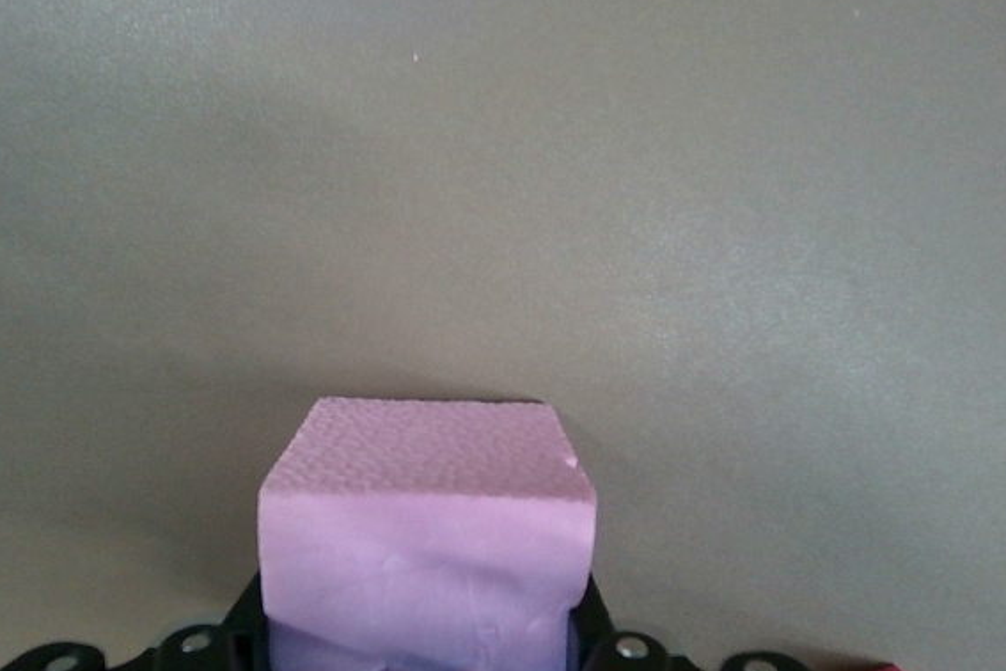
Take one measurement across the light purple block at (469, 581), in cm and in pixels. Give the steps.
Real size ≈ 5.5 cm
Edge pixels: (263, 576), (584, 585)
Apparent size = √((584 − 263)² + (585 − 576)²) = 321 px
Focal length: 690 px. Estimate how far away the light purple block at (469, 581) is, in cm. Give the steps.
Distance from the camera = focal length × real size ÷ apparent size = 690 × 5.5 ÷ 321 = 11.8 cm
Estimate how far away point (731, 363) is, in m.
0.178
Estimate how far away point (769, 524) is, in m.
0.187
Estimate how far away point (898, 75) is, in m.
0.166
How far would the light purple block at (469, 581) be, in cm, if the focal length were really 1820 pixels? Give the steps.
Distance from the camera = focal length × real size ÷ apparent size = 1820 × 5.5 ÷ 321 = 31.2 cm
